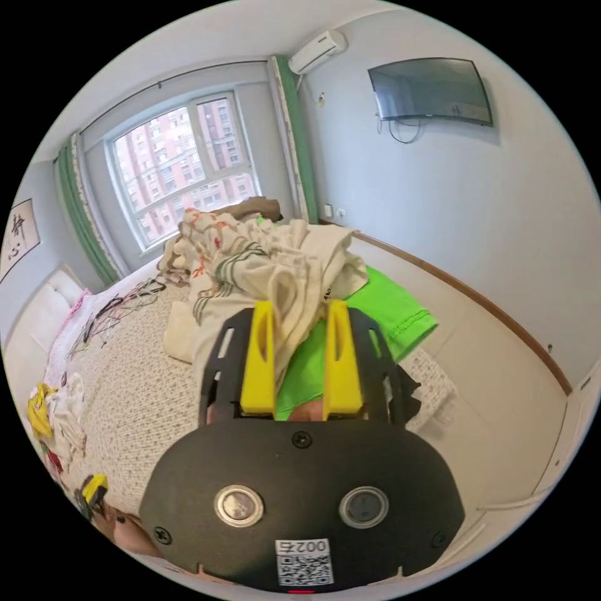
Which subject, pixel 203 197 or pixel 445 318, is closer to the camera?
pixel 445 318

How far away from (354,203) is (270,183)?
1406 millimetres

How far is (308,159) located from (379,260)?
200.7 centimetres

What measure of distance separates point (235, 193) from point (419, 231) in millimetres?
2771

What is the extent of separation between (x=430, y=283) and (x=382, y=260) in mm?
681

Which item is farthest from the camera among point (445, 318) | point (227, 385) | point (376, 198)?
point (376, 198)

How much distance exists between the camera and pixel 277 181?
98.38 inches

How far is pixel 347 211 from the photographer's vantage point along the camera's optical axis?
8.060 feet

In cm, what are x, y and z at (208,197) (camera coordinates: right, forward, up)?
(-152.1, 226.2, 171.4)

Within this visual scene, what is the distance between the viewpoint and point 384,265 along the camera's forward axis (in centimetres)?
200.6

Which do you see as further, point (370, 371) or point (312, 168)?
point (312, 168)

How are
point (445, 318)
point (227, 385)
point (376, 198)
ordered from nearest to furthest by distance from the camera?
point (227, 385) → point (445, 318) → point (376, 198)

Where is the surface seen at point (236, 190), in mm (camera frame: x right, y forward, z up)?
(-1106, 2440, 1895)

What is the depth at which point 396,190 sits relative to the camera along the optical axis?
161.4 centimetres

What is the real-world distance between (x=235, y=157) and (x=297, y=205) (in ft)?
4.316

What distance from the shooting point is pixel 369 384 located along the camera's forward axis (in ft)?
0.221

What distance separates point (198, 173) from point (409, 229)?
3.071 metres

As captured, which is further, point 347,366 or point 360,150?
point 360,150

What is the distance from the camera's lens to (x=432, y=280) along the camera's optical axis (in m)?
1.669

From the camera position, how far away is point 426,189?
131.4 centimetres

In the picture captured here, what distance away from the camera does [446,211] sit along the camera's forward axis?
1261mm

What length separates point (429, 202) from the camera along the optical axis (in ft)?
4.520

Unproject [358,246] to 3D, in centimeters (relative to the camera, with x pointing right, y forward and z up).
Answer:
(78.6, 240.9, 85.0)
